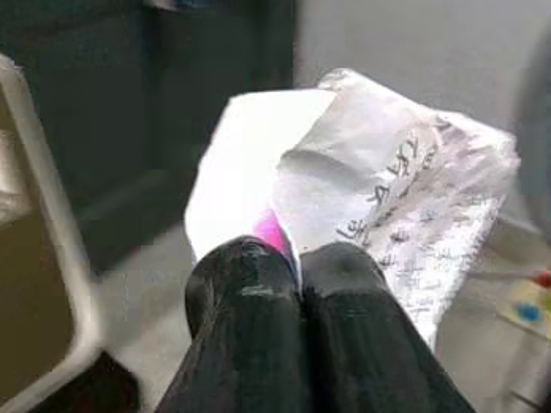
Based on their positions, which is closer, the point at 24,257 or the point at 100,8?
the point at 24,257

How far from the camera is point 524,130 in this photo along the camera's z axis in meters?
0.45

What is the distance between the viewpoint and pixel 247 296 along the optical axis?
0.245 ft

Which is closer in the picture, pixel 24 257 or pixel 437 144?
pixel 437 144

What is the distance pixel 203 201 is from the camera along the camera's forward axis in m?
0.12

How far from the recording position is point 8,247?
346 mm

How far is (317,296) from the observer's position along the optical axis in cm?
8.0

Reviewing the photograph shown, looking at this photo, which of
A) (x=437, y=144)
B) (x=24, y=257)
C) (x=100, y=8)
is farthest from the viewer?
(x=100, y=8)

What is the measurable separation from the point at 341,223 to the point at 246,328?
0.197ft

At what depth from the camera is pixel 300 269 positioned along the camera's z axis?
0.10 m

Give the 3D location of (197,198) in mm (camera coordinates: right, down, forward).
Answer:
(-15, -1, 118)

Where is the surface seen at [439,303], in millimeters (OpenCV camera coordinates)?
(37, 22, 148)

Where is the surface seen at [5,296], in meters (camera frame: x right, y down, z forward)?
(-0.150, 0.050, 0.349)

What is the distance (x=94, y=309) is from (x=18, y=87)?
148 millimetres

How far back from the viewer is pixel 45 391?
1.282 feet

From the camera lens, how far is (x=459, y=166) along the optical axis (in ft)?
0.44

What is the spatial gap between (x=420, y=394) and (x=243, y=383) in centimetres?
1.8

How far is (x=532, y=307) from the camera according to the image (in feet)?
4.00

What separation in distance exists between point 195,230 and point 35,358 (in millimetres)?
306

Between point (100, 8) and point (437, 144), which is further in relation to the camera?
point (100, 8)

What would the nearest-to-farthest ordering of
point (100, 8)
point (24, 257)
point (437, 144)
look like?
1. point (437, 144)
2. point (24, 257)
3. point (100, 8)

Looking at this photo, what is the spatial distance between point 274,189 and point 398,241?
3.1 cm
